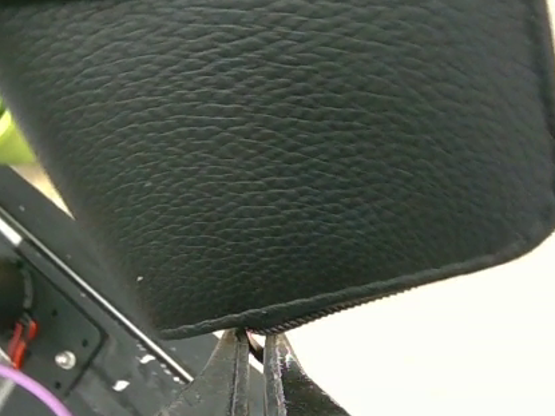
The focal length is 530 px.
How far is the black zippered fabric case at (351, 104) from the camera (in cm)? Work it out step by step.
Actual size ≈ 10.1 cm
Endpoints: (56, 181), (552, 52)
Size in the image = √((552 - 56)² + (181 - 52)²) = 513 px
Distance from the camera = focal length × actual size / size in the image = 530 × 10.1 / 513 = 10.4 cm
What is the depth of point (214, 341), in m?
0.379
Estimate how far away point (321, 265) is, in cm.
11.5
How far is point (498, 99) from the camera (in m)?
0.095
